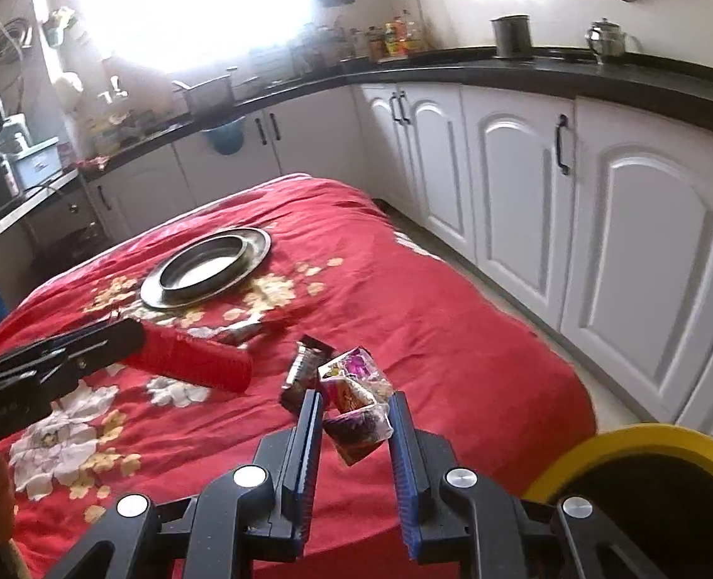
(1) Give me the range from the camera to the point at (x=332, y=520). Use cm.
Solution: 20.7cm
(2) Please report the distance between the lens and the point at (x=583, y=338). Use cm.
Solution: 82.1cm
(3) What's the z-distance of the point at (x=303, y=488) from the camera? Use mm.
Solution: 77mm
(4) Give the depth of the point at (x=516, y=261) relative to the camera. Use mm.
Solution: 1009mm
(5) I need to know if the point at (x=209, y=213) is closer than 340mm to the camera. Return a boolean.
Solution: false
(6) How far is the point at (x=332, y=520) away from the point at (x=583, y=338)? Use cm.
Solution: 83.7cm
